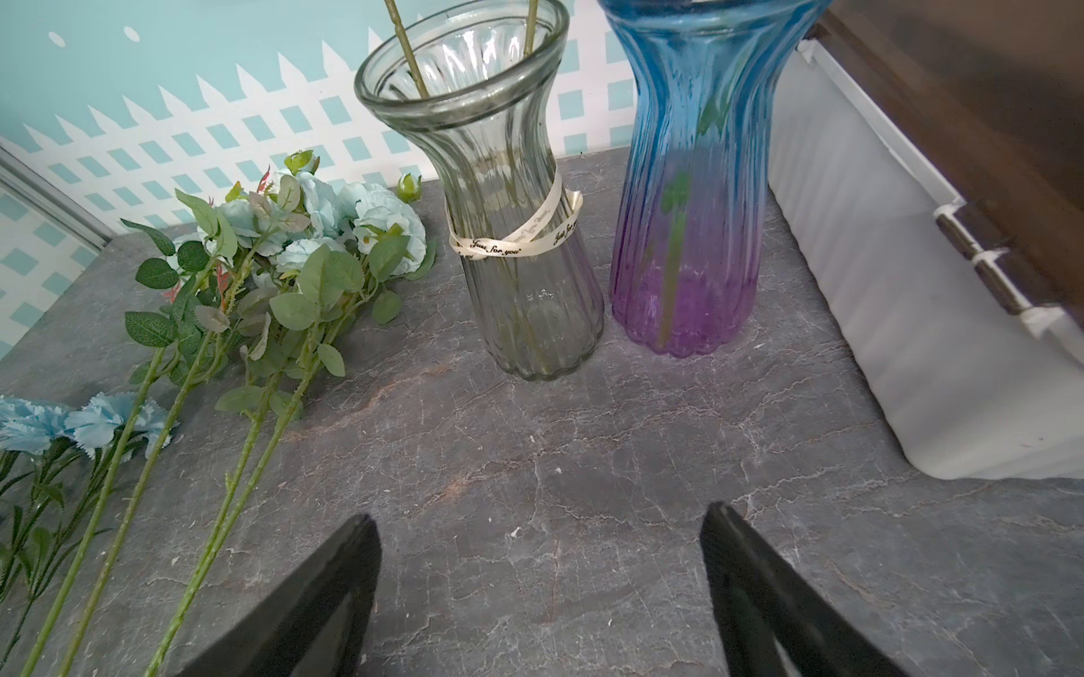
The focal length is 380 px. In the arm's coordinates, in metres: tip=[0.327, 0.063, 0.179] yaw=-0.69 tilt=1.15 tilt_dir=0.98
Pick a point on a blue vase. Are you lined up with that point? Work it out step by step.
Blue vase: pixel (709, 50)
Where the gripper would land if lowered vertically: (596, 608)
Error right in the image: about 0.076 m
Error up in the image: about 0.148 m
Image right, in the arm's axes = (cos(yaw), sin(yaw)) = (cos(-0.69), sin(-0.69)) = (0.771, -0.637)
Image up, in the arm's axes = (-sin(yaw), cos(yaw)) = (0.637, 0.771)
Move = error right * image right + error up * image up = 0.076 * (0.771, -0.637) + 0.148 * (0.637, 0.771) = (0.153, 0.066) m
Target = tip + move = (0.327, 0.063) + (0.153, 0.066) = (0.480, 0.129) m
Distance to move = sqrt(0.153^2 + 0.066^2) = 0.167 m
Lined up (within 0.02 m)? 0.167 >= 0.02, so no
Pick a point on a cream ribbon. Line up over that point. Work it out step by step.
Cream ribbon: pixel (517, 245)
Where the gripper would land if lowered vertically: (596, 608)
Error right in the image: about -0.018 m
Error up in the image: about 0.147 m
Image right, in the arm's axes = (cos(yaw), sin(yaw)) = (cos(-0.69), sin(-0.69)) = (0.771, -0.637)
Image up, in the arm's axes = (-sin(yaw), cos(yaw)) = (0.637, 0.771)
Move = error right * image right + error up * image up = -0.018 * (0.771, -0.637) + 0.147 * (0.637, 0.771) = (0.080, 0.125) m
Target = tip + move = (0.327, 0.063) + (0.080, 0.125) = (0.407, 0.188) m
Distance to move = sqrt(0.080^2 + 0.125^2) = 0.148 m
Lined up to begin with (within 0.02 m)? 0.148 >= 0.02, so no
